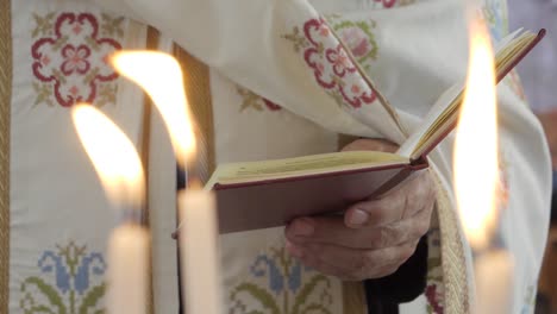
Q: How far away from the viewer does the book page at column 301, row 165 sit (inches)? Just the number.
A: 26.5
